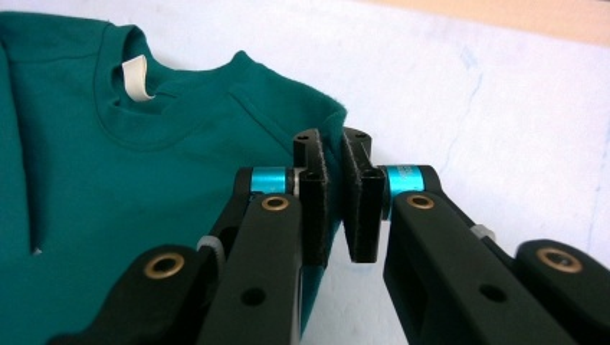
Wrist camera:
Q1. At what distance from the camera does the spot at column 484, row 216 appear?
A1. Roughly 6.4 in

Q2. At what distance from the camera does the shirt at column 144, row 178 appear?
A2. Roughly 7.2 in

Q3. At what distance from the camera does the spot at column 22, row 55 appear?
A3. Roughly 9.1 in

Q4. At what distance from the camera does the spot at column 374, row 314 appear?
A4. Roughly 5.9 in

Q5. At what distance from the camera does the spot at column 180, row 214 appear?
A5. Roughly 6.7 in

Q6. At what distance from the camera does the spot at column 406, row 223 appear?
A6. Roughly 2.7 in

